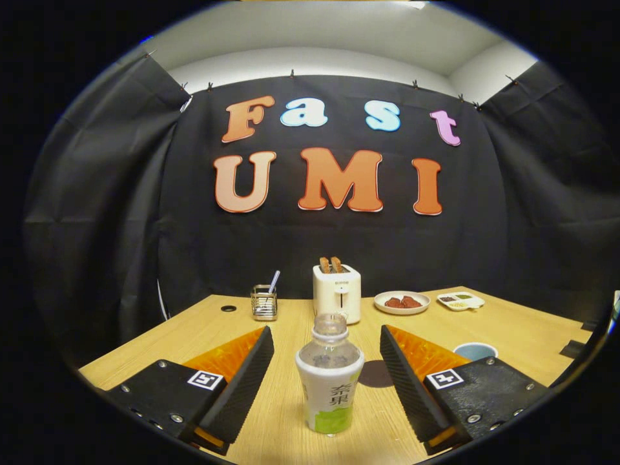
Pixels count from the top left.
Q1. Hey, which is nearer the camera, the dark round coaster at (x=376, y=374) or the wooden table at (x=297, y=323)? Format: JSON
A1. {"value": "dark round coaster"}

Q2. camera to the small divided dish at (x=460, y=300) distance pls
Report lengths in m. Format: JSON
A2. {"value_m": 0.519}

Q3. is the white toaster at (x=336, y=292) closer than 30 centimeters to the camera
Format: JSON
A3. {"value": false}

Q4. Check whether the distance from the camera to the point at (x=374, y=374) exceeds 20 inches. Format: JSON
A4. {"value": false}

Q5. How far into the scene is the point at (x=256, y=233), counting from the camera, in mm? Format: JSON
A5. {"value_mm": 820}

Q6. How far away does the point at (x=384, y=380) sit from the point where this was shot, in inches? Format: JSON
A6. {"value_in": 10.1}

